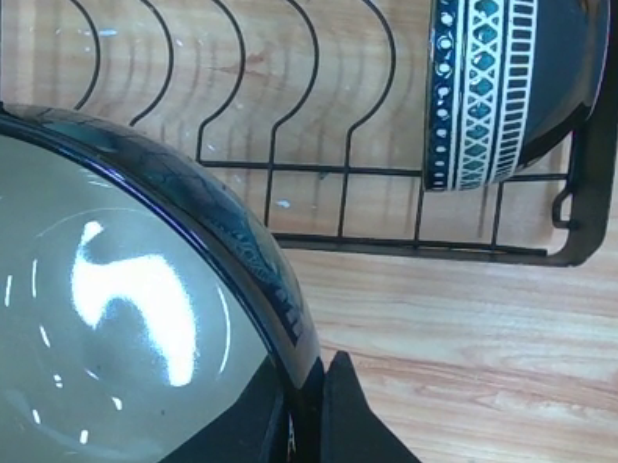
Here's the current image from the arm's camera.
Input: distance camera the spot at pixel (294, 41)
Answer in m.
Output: 0.34 m.
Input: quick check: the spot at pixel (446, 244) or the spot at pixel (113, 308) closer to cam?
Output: The spot at pixel (113, 308).
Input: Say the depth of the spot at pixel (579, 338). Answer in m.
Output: 0.32 m.
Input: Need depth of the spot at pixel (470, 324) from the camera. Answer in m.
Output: 0.33 m.
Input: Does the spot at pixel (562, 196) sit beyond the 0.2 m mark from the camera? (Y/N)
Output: Y.
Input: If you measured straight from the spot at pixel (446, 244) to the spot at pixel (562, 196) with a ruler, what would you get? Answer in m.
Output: 0.06 m.
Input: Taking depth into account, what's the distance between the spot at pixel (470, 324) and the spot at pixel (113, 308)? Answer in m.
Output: 0.21 m.
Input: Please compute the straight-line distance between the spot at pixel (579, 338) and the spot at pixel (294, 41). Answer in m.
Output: 0.20 m.
